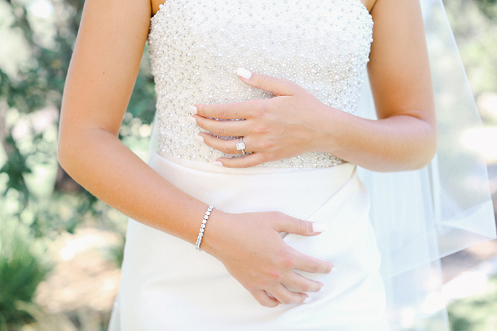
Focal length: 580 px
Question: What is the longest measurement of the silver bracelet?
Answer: About 5.8 cm

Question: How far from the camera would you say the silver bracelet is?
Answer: About 71.5 cm

